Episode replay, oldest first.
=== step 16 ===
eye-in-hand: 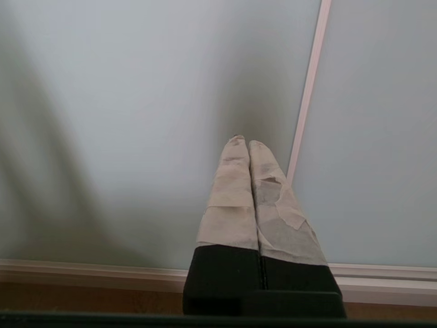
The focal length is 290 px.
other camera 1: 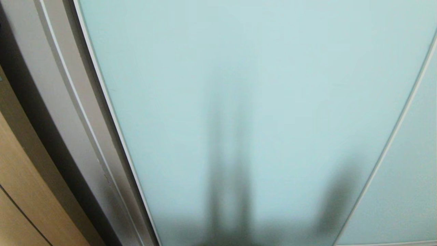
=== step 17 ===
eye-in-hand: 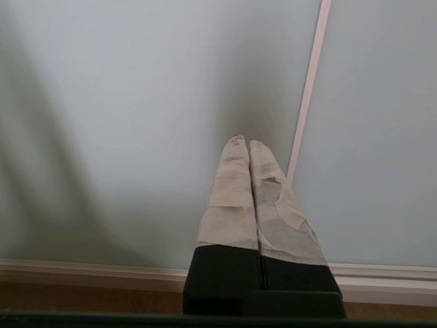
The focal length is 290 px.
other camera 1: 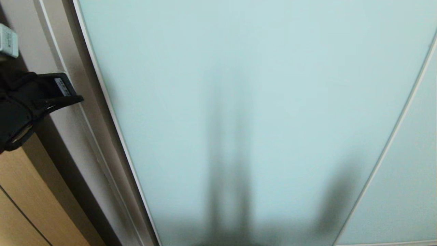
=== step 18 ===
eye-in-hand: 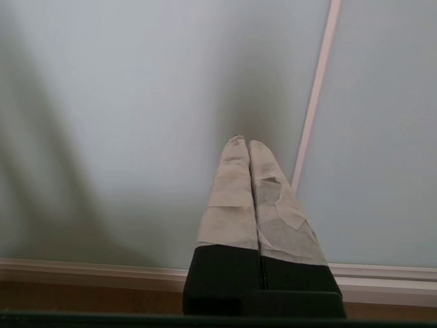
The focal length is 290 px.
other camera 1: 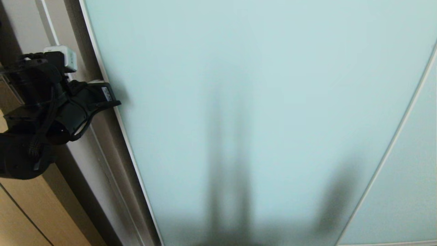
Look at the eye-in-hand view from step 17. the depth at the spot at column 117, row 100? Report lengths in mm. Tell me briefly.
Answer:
The camera is 496 millimeters from the spot at column 117, row 100.
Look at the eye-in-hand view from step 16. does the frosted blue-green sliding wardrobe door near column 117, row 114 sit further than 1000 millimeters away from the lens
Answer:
no
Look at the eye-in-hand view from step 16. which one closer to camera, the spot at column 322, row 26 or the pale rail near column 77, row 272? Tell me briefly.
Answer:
Closer: the spot at column 322, row 26
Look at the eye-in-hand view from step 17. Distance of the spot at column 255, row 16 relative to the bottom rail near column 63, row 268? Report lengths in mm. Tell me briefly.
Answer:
About 787 millimeters.
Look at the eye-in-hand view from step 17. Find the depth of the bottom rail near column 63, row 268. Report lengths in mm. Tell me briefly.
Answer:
Around 795 millimeters.
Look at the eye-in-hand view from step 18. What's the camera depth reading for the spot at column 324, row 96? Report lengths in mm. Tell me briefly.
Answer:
The camera is 481 millimeters from the spot at column 324, row 96.
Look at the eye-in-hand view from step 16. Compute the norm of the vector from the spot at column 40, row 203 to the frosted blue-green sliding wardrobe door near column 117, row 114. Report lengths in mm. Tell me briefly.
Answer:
It comes to 327 millimeters.
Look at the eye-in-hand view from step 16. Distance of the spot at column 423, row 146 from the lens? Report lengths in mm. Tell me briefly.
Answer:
The depth is 537 millimeters.
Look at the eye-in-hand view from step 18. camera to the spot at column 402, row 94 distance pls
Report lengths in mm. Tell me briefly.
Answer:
Maybe 474 millimeters.
